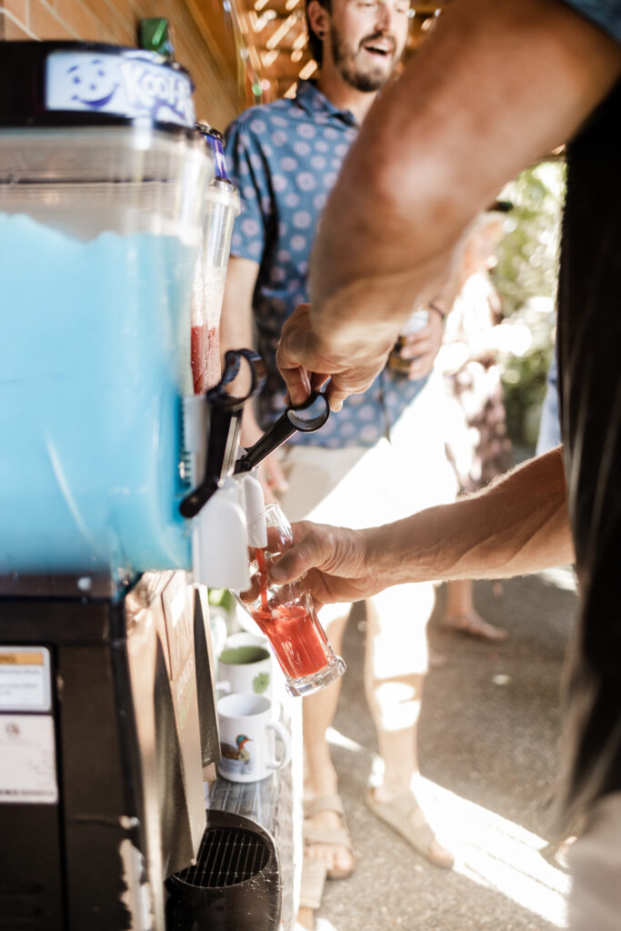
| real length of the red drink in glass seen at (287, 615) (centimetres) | 15.7 |
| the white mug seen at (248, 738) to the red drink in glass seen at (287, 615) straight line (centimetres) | 22.1 |
